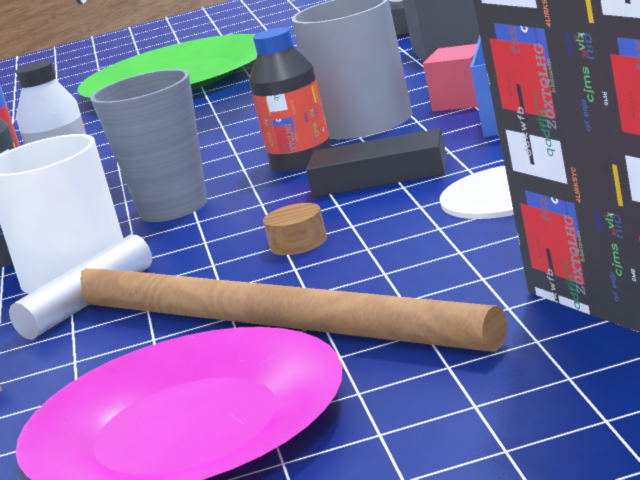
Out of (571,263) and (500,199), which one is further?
(500,199)

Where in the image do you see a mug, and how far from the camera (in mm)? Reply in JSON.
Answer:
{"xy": [355, 65], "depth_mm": 1176}

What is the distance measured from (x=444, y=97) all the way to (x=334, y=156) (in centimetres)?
16.8

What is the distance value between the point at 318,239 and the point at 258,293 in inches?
5.06

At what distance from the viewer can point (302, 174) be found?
1.139 meters

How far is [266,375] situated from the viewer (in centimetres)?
79.5

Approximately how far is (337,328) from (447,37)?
0.601 m

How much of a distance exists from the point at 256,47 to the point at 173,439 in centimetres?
46.2

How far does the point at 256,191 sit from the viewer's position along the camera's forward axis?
3.690ft

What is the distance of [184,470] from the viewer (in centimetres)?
70.7

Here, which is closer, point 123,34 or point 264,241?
point 264,241

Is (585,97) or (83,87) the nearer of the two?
(585,97)

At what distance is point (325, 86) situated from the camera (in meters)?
1.191

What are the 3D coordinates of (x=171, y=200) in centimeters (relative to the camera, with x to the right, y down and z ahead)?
(-11.4, -3.0, 110.0)

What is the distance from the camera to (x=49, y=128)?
1.160m

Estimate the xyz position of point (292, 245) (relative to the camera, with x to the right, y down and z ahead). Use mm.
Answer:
(-19, 4, 976)

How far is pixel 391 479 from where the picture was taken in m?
0.675

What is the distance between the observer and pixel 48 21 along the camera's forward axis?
552.8cm
